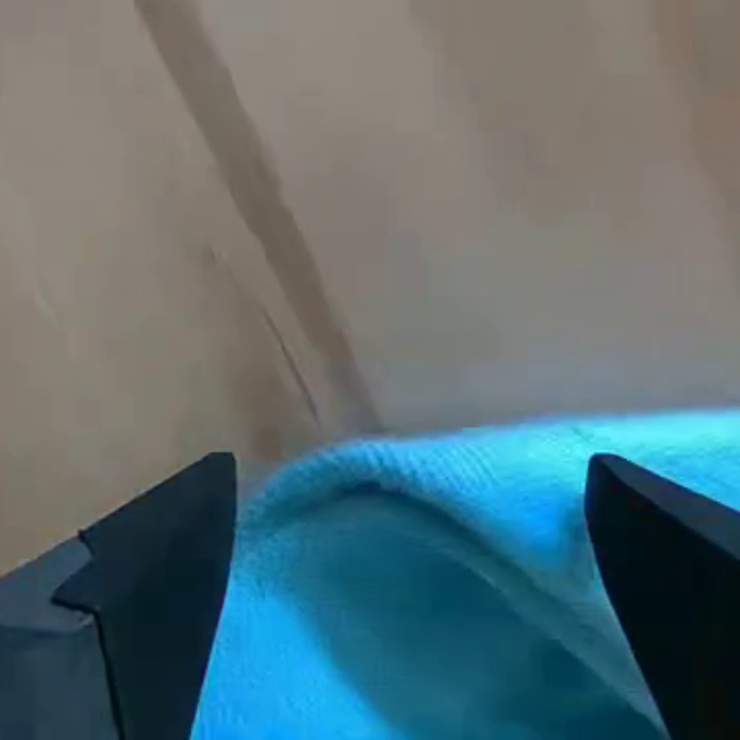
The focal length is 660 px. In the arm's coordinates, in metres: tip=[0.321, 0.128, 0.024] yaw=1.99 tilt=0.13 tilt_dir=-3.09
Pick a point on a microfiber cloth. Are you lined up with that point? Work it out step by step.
Microfiber cloth: pixel (420, 625)
Going straight down, the gripper lands at: (413, 434)
Gap right in the image ≈ 0.002 m
Gap up in the image ≈ -0.044 m
Image right, in the arm's axes = (cos(yaw), sin(yaw)) = (cos(1.99), sin(1.99)) = (-0.407, 0.913)
Image up, in the arm's axes = (-sin(yaw), cos(yaw)) = (-0.913, -0.407)
Move = gap right · image right + gap up · image up = 0.002 · (-0.407, 0.913) + (-0.044) · (-0.913, -0.407) = (0.039, 0.020) m
New position = tip + move = (0.321, 0.128) + (0.039, 0.020) = (0.360, 0.148) m
Distance to move = √(0.039² + 0.020²) = 0.044 m
Lined up (within 0.02 m)? 0.044 ≥ 0.02, so no
